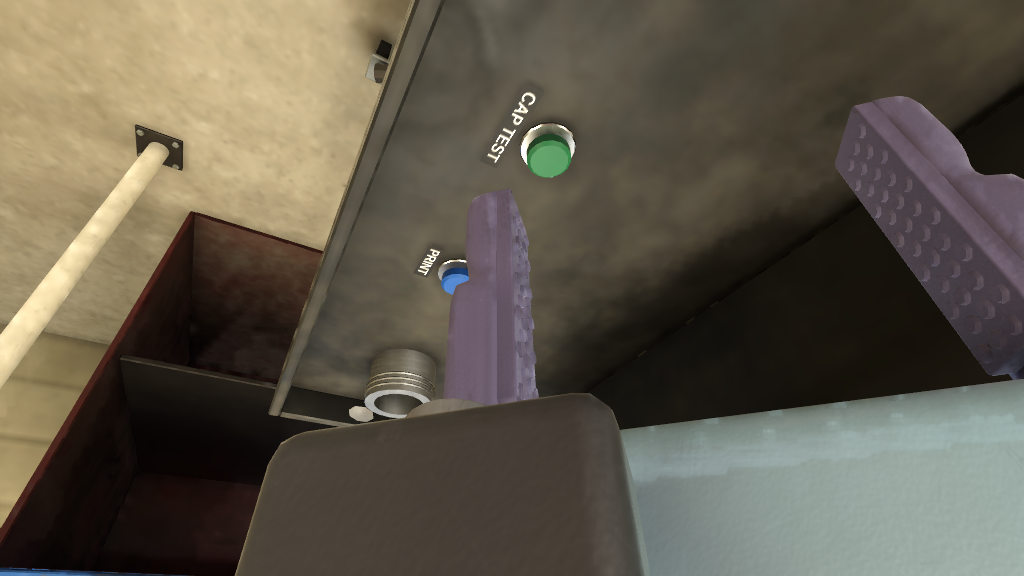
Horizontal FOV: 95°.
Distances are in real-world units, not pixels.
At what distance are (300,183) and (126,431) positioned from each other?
35.36 inches

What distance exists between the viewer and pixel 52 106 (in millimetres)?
1092

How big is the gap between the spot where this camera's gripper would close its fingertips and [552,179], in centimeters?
16.9

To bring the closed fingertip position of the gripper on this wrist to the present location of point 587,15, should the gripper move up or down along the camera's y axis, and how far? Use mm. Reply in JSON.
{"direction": "up", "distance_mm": 102}

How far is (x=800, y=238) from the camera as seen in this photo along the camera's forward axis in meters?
0.323

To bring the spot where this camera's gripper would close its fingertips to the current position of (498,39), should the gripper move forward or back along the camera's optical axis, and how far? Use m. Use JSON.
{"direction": "forward", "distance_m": 0.099}

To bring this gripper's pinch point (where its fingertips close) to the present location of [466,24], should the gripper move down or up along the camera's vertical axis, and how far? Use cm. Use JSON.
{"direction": "up", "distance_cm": 9.9}

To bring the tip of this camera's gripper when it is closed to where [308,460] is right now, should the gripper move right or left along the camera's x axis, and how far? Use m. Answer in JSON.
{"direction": "left", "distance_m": 0.020}

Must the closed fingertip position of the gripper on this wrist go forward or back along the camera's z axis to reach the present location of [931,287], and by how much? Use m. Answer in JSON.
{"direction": "back", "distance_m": 0.033}

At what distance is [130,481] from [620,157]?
6.837 feet

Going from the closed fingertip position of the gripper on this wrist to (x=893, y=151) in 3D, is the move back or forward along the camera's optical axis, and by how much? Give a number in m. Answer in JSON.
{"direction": "back", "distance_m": 0.030}

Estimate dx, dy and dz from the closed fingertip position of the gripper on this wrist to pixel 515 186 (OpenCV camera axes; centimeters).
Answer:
(0.0, -4.2, 16.5)

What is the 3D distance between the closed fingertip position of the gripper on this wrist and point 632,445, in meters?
0.074

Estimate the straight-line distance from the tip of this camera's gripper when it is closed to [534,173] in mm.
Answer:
148

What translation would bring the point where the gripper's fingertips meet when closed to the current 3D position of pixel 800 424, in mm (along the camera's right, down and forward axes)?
(29, 34, -66)

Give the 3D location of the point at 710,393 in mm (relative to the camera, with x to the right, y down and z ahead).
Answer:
(147, 78, 347)

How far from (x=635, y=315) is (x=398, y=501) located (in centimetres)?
37.2

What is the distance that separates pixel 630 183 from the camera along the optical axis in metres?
0.283

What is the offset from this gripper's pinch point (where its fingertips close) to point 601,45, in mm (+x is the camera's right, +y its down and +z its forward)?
(39, -94, 102)

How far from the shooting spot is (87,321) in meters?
1.758
